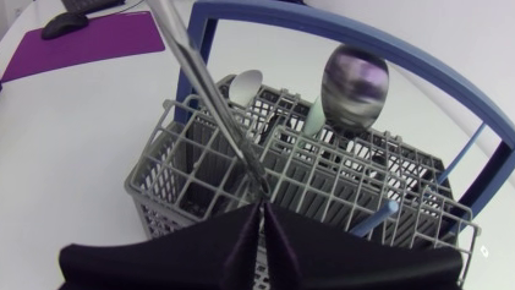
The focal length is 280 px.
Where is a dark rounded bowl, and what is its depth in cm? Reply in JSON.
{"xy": [354, 88], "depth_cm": 15.3}
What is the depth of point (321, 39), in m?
0.707
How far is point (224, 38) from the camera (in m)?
0.585
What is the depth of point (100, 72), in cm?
41.2
